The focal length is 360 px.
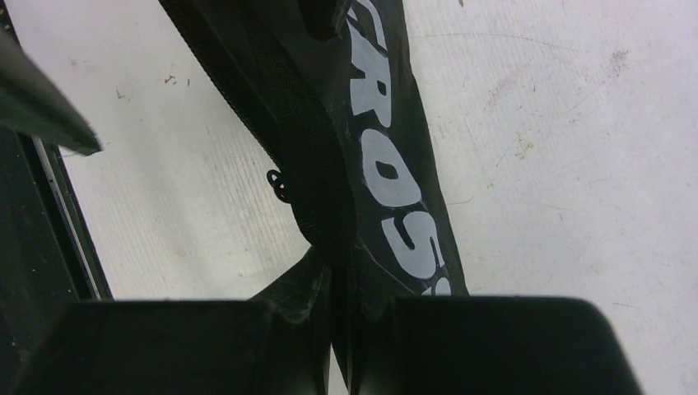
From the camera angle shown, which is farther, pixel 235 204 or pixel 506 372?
pixel 235 204

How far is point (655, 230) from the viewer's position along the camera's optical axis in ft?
0.88

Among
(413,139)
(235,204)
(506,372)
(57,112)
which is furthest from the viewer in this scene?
(235,204)

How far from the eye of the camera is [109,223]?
0.953ft

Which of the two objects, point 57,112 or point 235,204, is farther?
point 235,204

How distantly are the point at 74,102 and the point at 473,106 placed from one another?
1.061ft

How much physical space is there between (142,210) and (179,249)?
1.76 inches

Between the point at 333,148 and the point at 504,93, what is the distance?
211mm

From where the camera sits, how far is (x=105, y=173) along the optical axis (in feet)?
0.95

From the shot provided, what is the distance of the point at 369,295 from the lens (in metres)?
0.08

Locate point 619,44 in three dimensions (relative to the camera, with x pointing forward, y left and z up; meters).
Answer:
(0.269, -0.208, 0.116)

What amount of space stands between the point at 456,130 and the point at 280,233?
0.16 m

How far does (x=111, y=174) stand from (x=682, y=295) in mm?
458

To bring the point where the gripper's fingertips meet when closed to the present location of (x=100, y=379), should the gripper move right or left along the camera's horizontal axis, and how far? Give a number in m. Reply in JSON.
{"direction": "left", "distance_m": 0.017}

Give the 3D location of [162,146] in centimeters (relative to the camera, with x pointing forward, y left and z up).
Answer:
(28.8, 14.9, 4.0)

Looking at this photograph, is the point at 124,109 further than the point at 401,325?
Yes

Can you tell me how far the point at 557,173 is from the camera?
0.893ft

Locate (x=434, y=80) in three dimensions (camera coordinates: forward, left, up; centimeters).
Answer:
(27.6, -6.8, 9.0)

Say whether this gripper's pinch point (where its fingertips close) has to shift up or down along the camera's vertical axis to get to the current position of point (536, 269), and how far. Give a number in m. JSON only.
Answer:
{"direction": "down", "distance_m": 0.038}

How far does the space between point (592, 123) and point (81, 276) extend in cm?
42.8

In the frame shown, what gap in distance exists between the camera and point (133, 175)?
0.29 meters

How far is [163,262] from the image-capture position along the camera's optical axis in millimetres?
288

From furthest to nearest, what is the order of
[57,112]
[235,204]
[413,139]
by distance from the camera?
[235,204] → [413,139] → [57,112]

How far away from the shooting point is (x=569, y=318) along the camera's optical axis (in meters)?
0.03

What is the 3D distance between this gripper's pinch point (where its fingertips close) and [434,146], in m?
0.16

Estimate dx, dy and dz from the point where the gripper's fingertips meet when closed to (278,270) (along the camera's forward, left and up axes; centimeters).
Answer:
(13.4, 5.1, -4.0)

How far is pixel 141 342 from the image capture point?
1.21 inches
